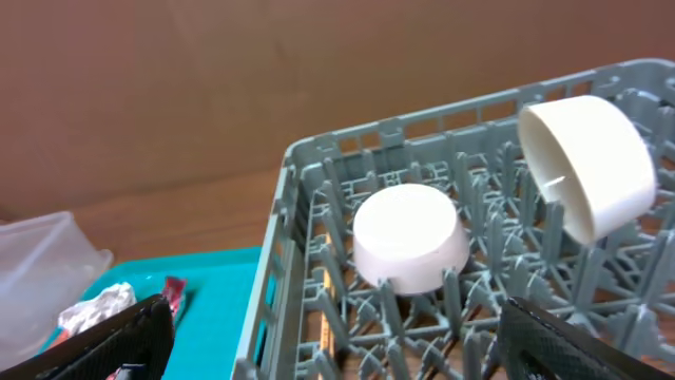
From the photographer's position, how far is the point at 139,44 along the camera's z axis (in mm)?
547

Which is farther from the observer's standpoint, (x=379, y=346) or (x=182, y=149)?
(x=182, y=149)

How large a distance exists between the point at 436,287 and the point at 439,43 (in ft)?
1.254

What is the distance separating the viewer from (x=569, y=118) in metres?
0.236

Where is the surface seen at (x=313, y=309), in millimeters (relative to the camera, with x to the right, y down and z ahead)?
(-23, 134, 380)

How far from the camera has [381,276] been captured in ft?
1.018

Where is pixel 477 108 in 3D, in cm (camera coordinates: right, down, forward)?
(19.1, -10.8, 45.7)

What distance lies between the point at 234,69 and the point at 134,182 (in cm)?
34.9

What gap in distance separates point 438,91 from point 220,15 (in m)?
0.360

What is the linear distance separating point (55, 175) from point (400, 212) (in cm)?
76.3

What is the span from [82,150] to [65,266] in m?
0.296

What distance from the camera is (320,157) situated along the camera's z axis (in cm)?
50.4

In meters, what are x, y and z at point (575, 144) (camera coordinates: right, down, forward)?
(0.161, -0.030, 0.227)

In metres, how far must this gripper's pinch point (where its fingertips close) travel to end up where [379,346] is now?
0.239

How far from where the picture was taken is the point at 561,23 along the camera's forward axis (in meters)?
0.492

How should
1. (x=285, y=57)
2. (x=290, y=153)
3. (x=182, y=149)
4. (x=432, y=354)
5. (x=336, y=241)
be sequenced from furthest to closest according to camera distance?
(x=182, y=149) → (x=285, y=57) → (x=290, y=153) → (x=336, y=241) → (x=432, y=354)

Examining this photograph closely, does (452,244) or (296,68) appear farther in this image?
(296,68)

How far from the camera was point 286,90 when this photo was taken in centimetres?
57.7

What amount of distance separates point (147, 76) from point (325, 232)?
1.347 feet

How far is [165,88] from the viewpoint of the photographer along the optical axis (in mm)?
588

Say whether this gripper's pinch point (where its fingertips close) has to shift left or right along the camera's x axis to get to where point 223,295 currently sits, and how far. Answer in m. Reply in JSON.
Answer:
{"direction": "left", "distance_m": 0.141}

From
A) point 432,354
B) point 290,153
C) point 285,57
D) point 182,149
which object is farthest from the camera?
point 182,149

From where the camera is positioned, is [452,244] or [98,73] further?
[98,73]

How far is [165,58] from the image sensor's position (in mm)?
559

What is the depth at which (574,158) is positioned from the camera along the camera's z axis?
0.733 ft

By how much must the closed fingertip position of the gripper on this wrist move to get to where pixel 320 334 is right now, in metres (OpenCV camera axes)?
(-0.015, 0.115, 0.258)

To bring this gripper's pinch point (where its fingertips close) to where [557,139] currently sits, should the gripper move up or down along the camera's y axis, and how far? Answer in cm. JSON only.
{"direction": "up", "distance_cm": 6.8}
